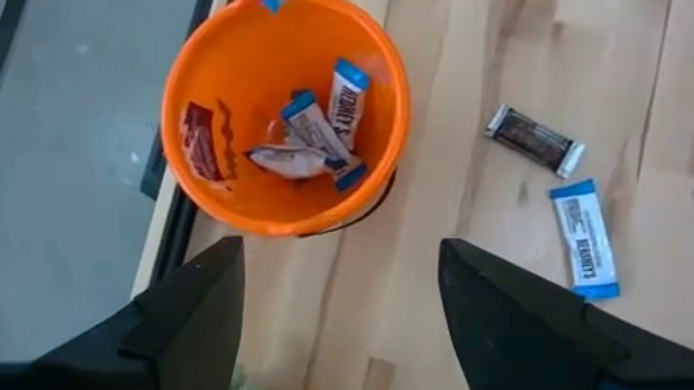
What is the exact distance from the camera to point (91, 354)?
0.189 ft

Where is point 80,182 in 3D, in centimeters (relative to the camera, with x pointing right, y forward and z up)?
(-76.8, 139.0, 3.5)

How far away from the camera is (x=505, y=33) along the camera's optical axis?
0.460 meters

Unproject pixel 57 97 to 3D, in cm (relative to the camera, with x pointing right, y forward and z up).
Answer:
(-86.9, 142.6, 29.0)

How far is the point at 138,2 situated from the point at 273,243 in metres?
1.269

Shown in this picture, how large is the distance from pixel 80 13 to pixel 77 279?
0.798 meters

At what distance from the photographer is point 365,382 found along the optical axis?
0.442m

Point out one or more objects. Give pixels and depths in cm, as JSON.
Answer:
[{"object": "bucket", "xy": [285, 111], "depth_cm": 43.4}]

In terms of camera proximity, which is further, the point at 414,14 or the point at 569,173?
the point at 414,14

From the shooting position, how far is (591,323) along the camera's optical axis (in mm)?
73

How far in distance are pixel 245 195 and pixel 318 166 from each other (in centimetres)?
6.6

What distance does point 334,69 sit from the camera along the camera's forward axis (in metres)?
0.402

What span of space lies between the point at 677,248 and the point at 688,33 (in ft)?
0.589

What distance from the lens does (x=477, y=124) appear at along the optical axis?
454 millimetres

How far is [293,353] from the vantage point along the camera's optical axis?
450 millimetres

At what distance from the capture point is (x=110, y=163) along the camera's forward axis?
1.386 m

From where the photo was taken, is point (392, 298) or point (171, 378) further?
point (392, 298)

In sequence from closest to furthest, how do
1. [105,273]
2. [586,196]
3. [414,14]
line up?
[586,196] < [414,14] < [105,273]
